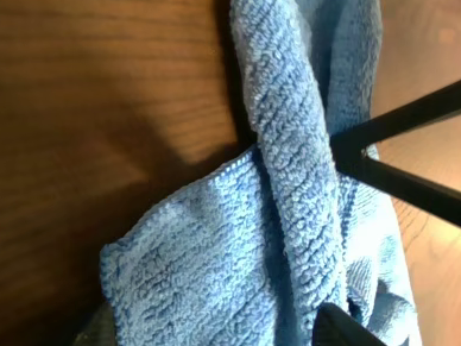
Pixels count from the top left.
The approach-axis offset between the TCP and the cloth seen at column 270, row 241 is 4.6cm.
Horizontally, the cloth is offset from the gripper to the right.
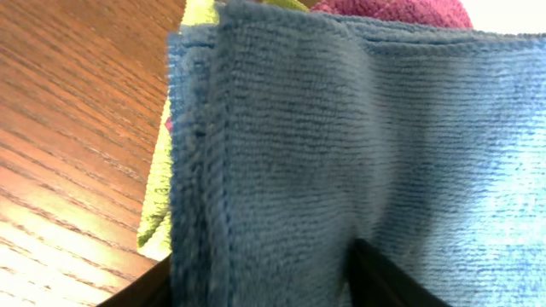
The approach-axis offset between the TCP and the cloth seen at column 359, row 123 is 0.6cm.
Horizontally, the cloth seen at column 359, row 123 is offset from the gripper to the right.
